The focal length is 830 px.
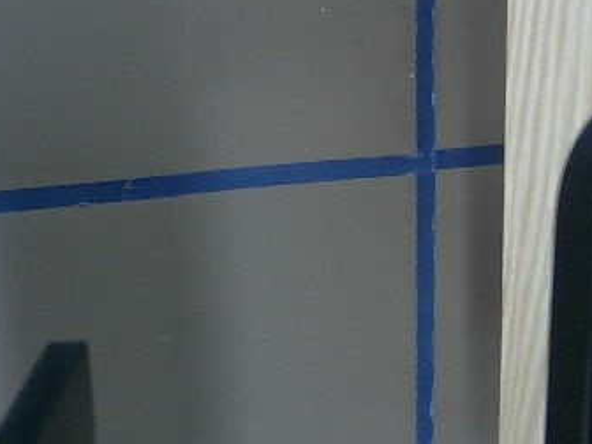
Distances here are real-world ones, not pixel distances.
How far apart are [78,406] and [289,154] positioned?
0.25 m

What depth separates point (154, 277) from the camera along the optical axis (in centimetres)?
37.7

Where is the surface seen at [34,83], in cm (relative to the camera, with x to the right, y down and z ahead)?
(-10.9, -5.8, 33.9)

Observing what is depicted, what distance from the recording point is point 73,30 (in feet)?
1.10

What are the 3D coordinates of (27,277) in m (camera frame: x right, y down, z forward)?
(-0.118, 0.024, 0.363)

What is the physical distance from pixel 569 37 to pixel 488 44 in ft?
0.55

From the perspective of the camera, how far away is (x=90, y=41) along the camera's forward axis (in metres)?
0.34

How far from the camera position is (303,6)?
356 millimetres

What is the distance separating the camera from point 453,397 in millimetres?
436

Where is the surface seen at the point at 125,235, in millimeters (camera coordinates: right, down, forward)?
(-76, 6, 368)

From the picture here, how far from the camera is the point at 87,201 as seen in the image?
1.180ft

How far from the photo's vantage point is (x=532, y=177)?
0.816 feet

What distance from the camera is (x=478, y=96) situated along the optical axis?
38.9 cm

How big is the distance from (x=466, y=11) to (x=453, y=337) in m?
0.16

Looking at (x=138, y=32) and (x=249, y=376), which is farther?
(x=249, y=376)

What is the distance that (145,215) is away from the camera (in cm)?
36.8

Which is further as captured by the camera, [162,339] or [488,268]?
[488,268]

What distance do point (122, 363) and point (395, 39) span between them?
0.640 ft

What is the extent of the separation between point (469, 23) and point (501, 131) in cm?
5.5

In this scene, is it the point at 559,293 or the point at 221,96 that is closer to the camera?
the point at 559,293

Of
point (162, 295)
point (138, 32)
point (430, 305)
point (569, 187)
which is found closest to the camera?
point (569, 187)

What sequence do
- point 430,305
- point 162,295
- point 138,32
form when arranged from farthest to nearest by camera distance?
1. point 430,305
2. point 162,295
3. point 138,32

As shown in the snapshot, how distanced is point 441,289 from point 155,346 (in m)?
0.14
